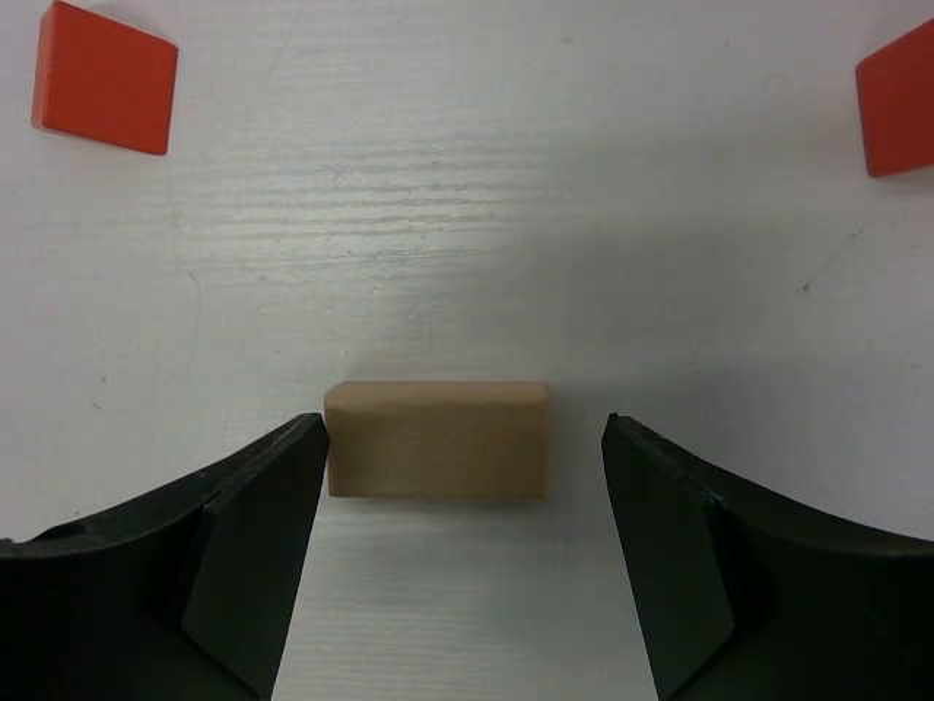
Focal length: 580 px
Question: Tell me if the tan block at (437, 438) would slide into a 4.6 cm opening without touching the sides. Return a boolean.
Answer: true

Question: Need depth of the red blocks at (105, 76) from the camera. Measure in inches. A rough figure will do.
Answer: 6 in from the camera.

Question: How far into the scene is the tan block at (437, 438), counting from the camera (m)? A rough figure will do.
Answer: Roughly 0.15 m.

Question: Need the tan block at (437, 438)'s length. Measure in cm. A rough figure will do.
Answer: I make the tan block at (437, 438) about 6 cm.

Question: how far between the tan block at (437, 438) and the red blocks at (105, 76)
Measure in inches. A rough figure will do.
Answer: It comes to 5 in.

